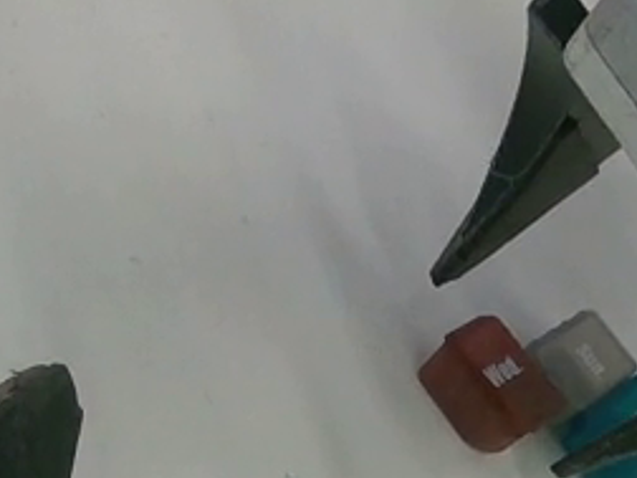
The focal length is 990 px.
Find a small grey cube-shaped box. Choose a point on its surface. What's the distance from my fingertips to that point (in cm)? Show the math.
Where the fingertips would meet: pixel (358, 384), depth ≈ 14.9 cm
Small grey cube-shaped box: pixel (580, 352), depth ≈ 33.2 cm
Forward = object depth - fingertip depth = 33.2 - 14.9 = 18.3 cm
Right of the fingertips ≈ 7.2 cm
Down from the fingertips ≈ 1.3 cm
Total distance = sqrt(forward^2 + right^2 + down^2) = sqrt(18.3^2 + 7.2^2 + 1.3^2) = 19.7 cm
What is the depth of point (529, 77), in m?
0.250
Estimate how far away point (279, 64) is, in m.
0.383
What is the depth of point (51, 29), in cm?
34.1
